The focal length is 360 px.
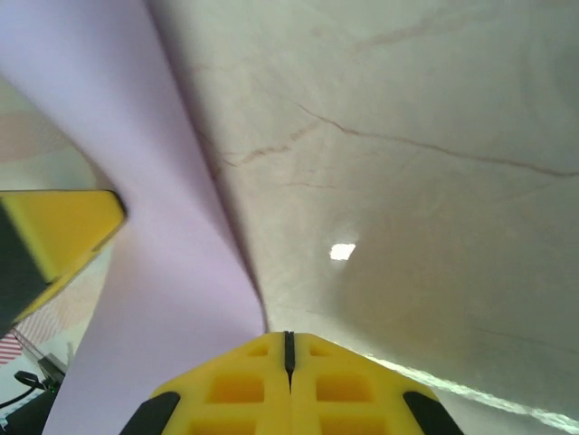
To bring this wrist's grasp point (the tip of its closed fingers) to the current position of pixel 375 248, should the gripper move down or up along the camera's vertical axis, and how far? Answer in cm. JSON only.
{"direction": "up", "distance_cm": 2.8}

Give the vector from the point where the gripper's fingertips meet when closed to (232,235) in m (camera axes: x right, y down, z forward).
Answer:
(-0.018, -0.030, 0.021)

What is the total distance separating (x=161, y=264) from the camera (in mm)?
154

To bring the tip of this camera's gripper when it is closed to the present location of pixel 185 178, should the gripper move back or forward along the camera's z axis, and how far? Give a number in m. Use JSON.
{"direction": "forward", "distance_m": 0.024}

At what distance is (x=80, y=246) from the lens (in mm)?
140

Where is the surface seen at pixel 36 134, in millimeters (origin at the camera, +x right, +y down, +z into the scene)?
(-135, -46, 191)

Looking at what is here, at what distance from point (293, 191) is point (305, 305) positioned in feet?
0.117

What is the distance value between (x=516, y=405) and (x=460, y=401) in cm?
1.2

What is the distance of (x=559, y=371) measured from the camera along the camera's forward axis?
0.066 m

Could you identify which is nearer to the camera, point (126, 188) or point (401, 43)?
point (401, 43)

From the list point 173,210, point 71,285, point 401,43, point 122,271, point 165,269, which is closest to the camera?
point 401,43

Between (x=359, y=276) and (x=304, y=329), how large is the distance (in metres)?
0.032

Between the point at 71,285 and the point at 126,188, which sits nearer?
the point at 126,188

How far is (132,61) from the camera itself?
108 millimetres

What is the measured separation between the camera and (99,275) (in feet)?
0.706

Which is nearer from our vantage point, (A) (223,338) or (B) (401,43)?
(B) (401,43)

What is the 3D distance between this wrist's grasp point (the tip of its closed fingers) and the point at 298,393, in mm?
31

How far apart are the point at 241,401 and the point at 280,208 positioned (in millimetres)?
47

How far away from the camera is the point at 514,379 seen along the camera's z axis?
7.2cm

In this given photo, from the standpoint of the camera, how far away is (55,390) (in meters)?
0.458

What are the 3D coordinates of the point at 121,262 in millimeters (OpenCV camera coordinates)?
(-84, 22, 181)

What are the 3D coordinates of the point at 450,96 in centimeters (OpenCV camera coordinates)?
(2.8, -2.1, 6.0)

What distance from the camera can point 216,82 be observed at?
0.093 metres

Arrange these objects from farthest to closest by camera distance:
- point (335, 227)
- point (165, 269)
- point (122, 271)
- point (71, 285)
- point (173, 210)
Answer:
point (71, 285) → point (122, 271) → point (165, 269) → point (173, 210) → point (335, 227)

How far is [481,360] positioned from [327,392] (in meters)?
0.034

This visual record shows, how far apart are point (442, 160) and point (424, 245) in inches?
0.71

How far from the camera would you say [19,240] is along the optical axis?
12.7 centimetres
